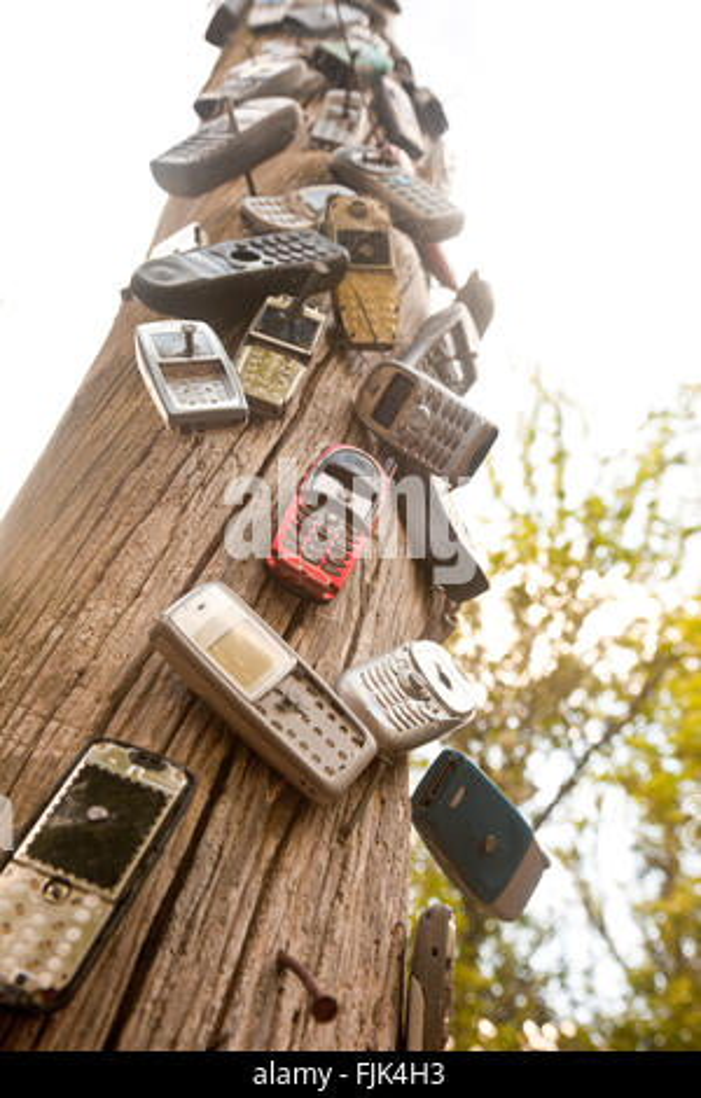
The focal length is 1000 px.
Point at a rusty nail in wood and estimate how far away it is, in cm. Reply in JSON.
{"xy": [311, 987], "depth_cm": 40.4}
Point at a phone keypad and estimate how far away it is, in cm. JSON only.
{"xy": [314, 725], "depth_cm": 48.4}
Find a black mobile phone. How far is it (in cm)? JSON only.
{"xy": [239, 274], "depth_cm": 64.5}
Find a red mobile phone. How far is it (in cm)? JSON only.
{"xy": [328, 522], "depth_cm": 56.9}
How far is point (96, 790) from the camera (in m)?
0.42
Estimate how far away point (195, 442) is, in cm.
59.3
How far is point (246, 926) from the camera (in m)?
0.42
